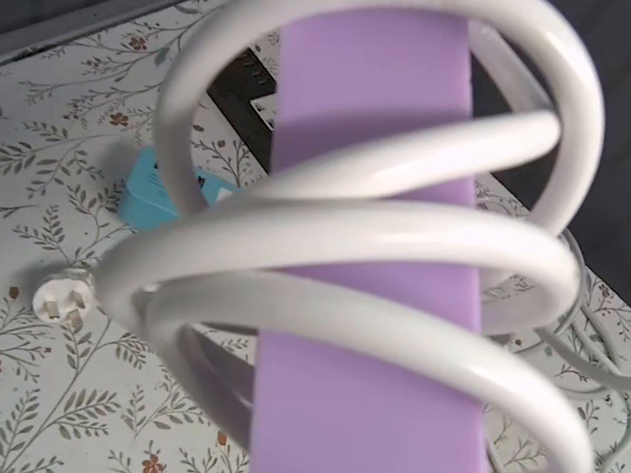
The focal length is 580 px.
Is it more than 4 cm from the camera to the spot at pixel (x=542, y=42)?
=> yep
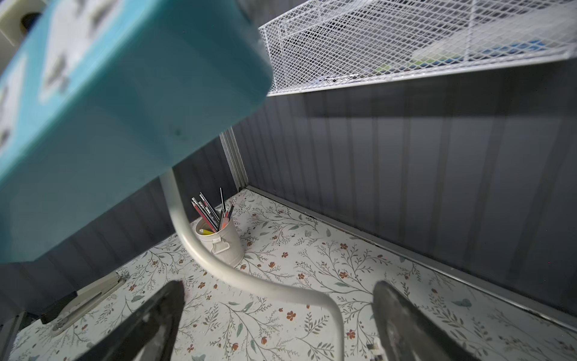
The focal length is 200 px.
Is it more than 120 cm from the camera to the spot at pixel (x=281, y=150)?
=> nope
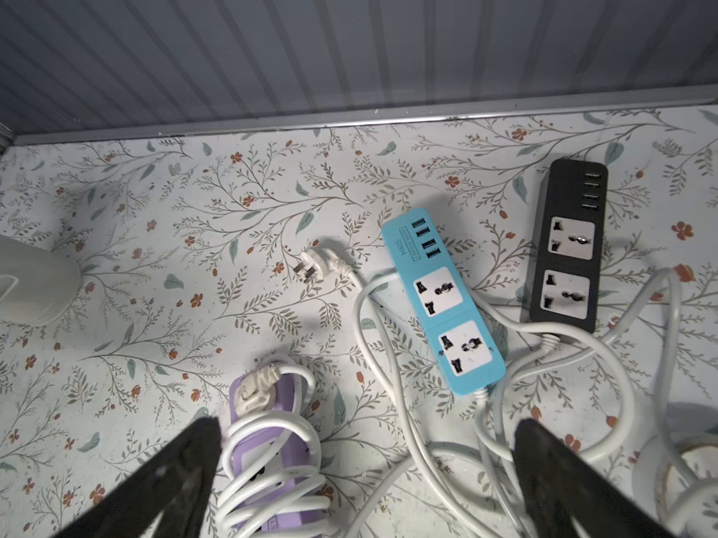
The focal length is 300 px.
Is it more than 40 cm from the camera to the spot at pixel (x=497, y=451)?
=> nope
